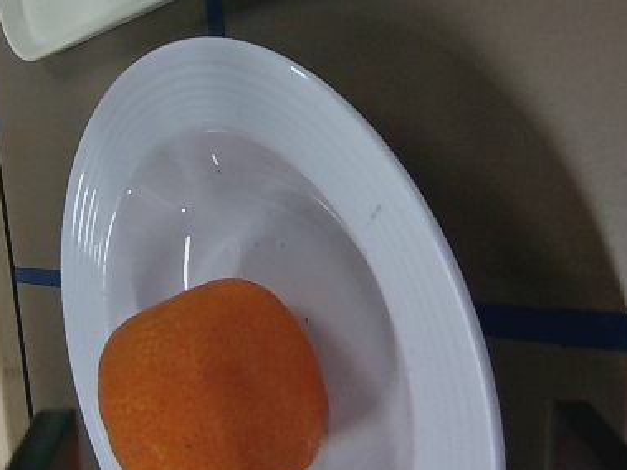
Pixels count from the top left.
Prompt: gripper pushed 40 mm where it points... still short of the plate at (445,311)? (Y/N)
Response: N

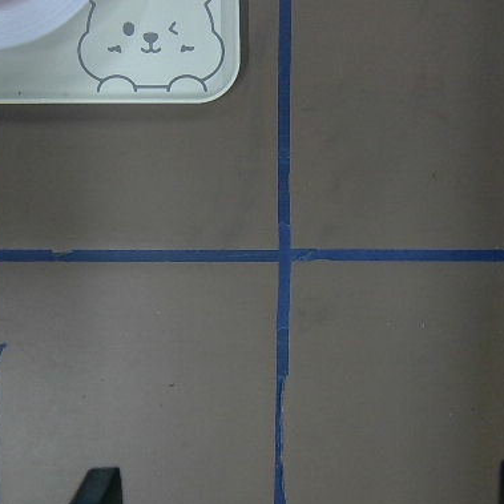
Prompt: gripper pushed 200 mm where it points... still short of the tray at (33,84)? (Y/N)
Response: Y

